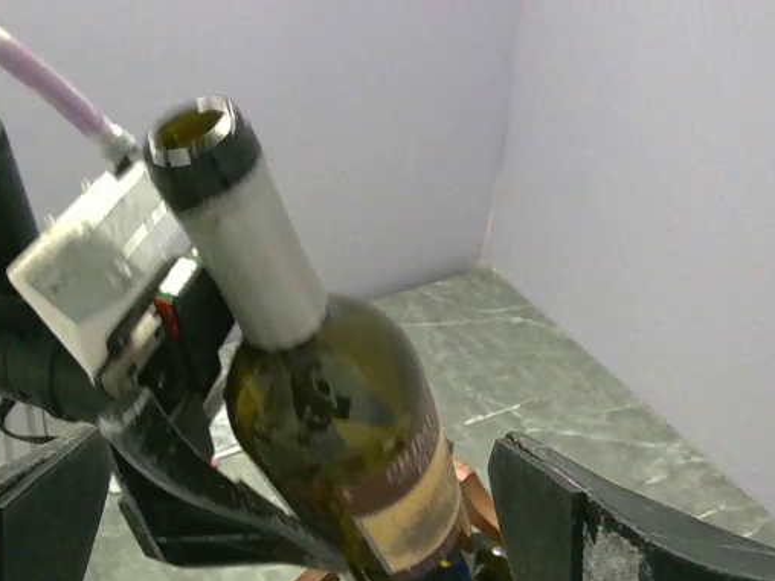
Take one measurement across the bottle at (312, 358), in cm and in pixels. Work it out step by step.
True span: about 6.4 cm
Edges: (230, 419), (378, 310)
Apparent span = sqrt((378 - 230)^2 + (419 - 310)^2) = 184 px
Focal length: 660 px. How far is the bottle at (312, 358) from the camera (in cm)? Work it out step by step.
Distance = focal length * true span / apparent span = 660 * 6.4 / 184 = 23.0 cm
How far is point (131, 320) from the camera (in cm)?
22.7
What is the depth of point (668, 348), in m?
0.780
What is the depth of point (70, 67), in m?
0.676
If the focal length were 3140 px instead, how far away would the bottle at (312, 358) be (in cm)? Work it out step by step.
Distance = focal length * true span / apparent span = 3140 * 6.4 / 184 = 109.2 cm
